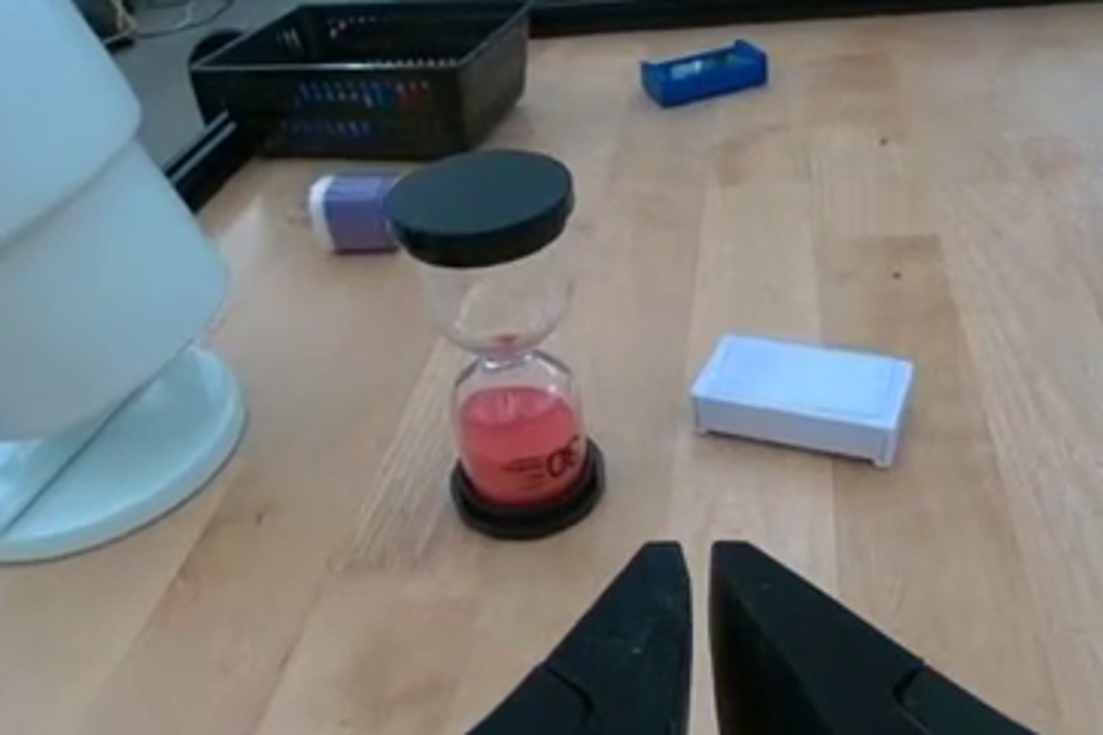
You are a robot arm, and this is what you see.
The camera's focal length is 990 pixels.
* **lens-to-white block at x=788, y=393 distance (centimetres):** 29.2
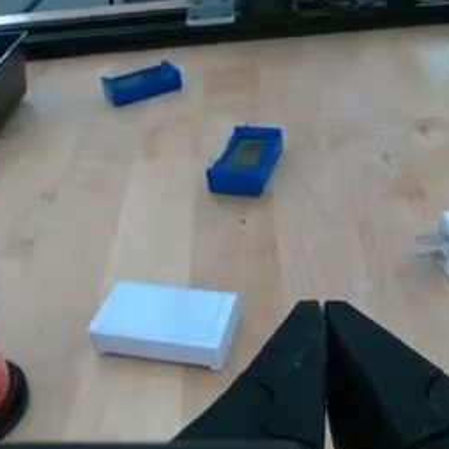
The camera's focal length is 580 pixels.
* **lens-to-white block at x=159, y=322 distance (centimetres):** 25.4
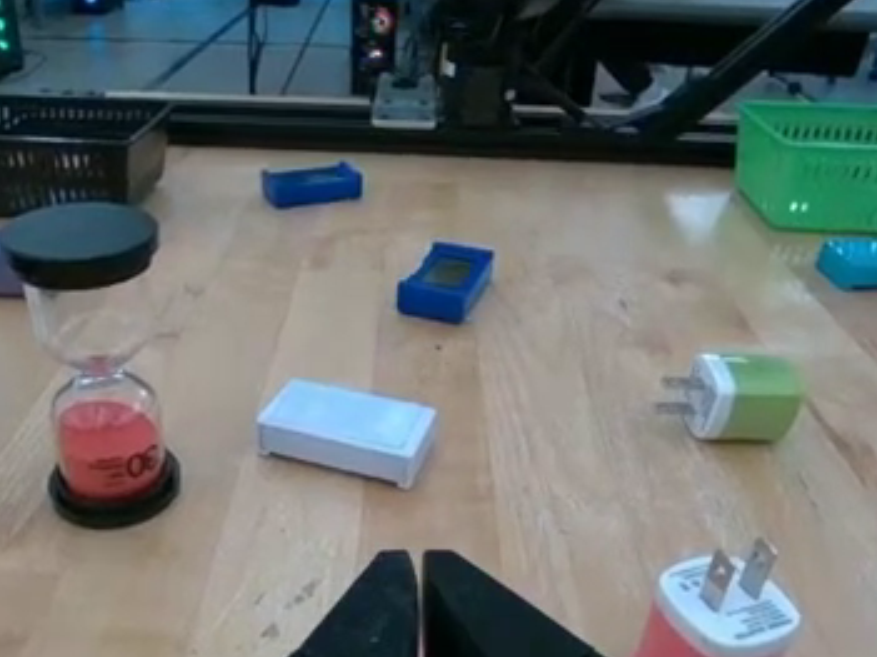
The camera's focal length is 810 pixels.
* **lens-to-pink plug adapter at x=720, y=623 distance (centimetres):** 19.7
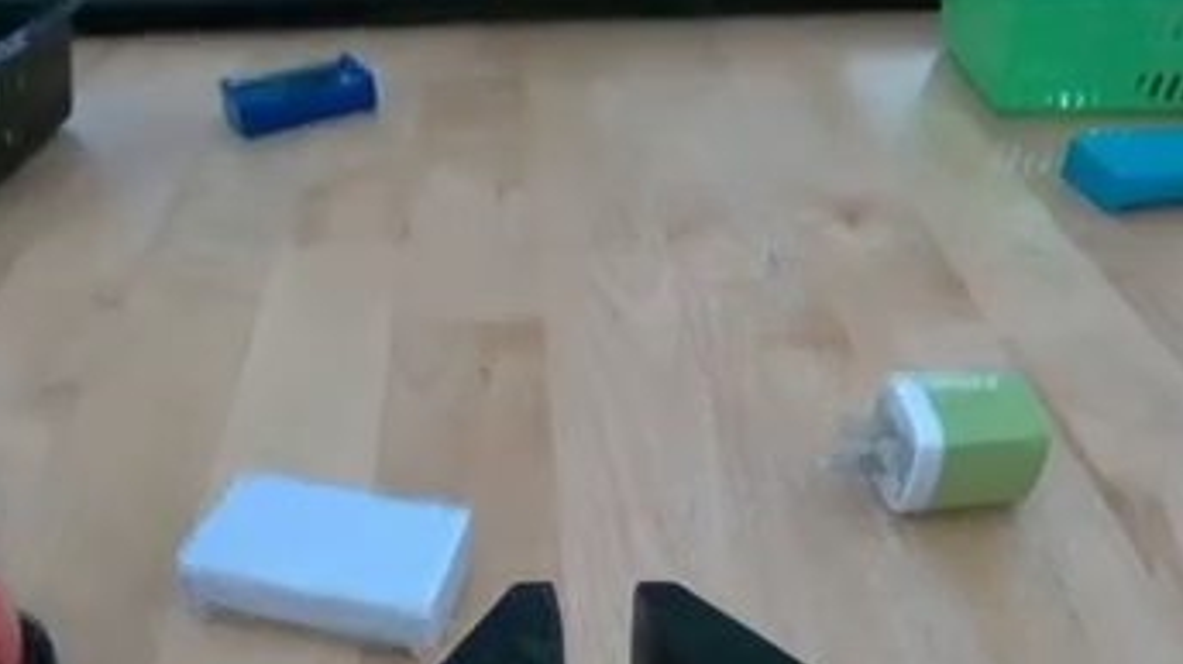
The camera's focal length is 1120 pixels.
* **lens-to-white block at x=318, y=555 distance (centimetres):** 25.2
